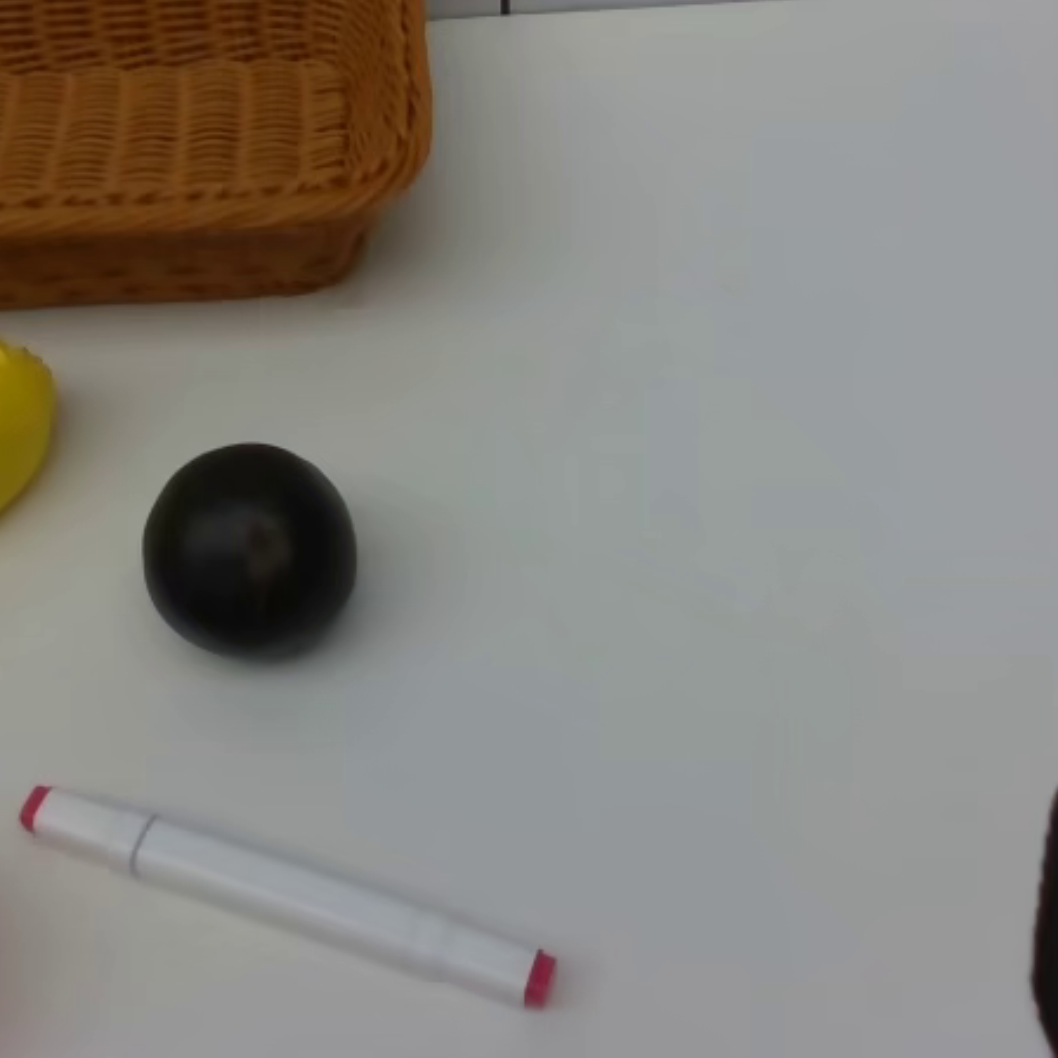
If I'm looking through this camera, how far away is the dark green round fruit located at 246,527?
Approximately 0.403 metres
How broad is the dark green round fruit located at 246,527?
Approximately 0.062 metres
